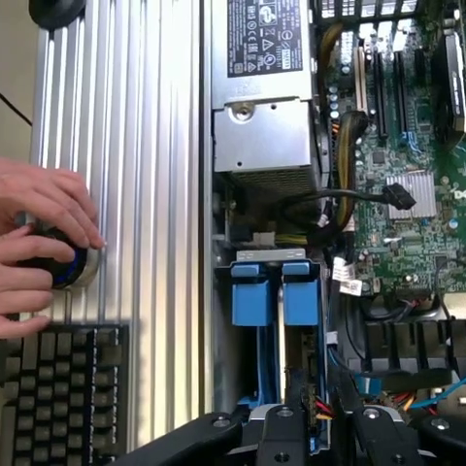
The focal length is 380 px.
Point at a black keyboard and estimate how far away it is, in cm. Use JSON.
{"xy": [66, 385], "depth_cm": 37.9}
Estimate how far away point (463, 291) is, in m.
0.359
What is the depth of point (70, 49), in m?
0.478
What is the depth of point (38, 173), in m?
0.380
